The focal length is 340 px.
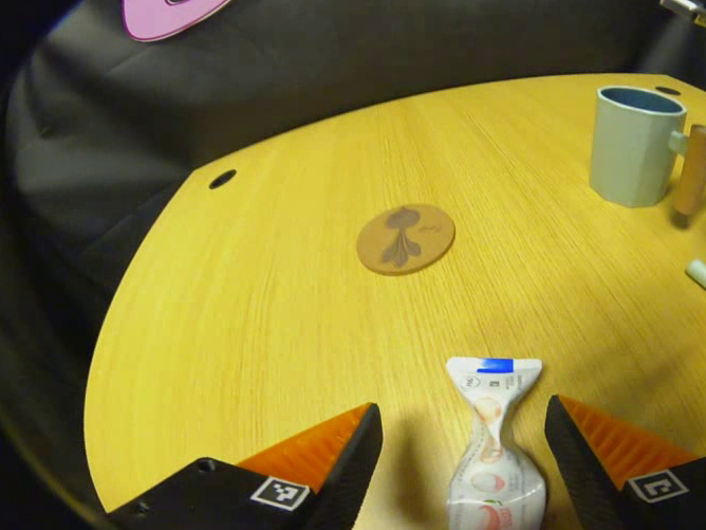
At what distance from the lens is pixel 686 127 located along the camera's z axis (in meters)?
0.253

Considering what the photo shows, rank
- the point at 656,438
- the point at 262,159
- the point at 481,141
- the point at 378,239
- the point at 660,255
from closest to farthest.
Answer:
the point at 656,438
the point at 660,255
the point at 378,239
the point at 481,141
the point at 262,159

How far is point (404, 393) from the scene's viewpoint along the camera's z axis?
0.187m

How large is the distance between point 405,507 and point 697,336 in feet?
0.703

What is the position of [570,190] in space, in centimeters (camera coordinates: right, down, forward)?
(19.4, -8.0, 25.6)

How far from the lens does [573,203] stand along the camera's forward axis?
0.244 m

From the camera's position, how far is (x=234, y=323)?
0.939ft

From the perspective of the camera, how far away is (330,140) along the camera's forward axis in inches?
20.32

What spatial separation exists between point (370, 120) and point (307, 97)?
14.1cm

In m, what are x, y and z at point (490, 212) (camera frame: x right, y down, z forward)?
(0.119, -0.054, 0.274)

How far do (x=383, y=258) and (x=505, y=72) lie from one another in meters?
0.544

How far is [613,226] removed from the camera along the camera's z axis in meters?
0.209

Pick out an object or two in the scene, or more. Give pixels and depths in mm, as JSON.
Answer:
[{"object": "round brown coaster", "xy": [406, 239], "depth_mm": 278}, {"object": "crumpled white toothpaste tube", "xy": [493, 482], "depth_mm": 112}, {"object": "wooden desktop", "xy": [258, 334], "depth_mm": 266}, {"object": "cup", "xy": [631, 149], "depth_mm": 176}]

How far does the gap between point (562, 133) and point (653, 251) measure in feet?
0.768

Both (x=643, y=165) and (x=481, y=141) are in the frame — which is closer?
(x=643, y=165)

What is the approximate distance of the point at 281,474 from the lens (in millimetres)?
90

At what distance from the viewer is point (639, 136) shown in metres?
0.162

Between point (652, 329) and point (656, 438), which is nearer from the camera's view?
point (656, 438)
